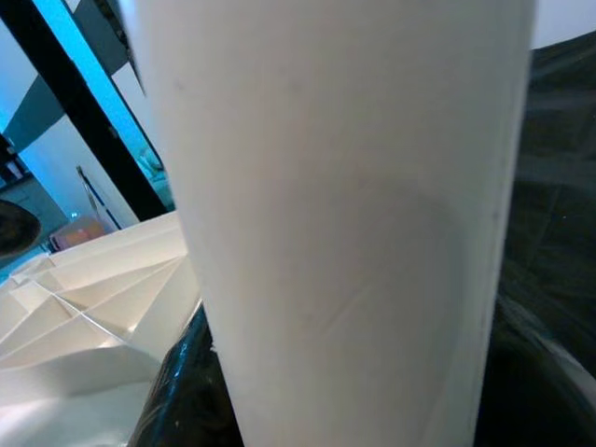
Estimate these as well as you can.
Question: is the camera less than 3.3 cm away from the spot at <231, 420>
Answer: no

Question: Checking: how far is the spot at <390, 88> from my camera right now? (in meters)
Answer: 0.041 m

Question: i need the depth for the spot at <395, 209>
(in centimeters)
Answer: 4.7 cm

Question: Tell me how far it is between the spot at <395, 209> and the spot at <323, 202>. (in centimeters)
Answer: 0.9 cm

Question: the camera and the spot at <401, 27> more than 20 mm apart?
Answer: yes

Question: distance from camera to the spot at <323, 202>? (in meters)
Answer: 0.045 m

